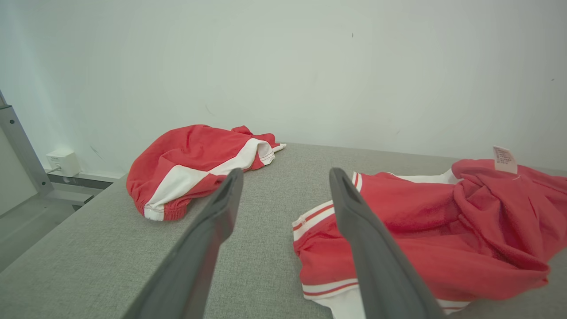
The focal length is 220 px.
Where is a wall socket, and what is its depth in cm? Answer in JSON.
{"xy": [64, 162], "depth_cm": 75.5}
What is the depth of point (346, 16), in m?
0.530
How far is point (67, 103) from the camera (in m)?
0.697
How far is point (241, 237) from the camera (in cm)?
24.7
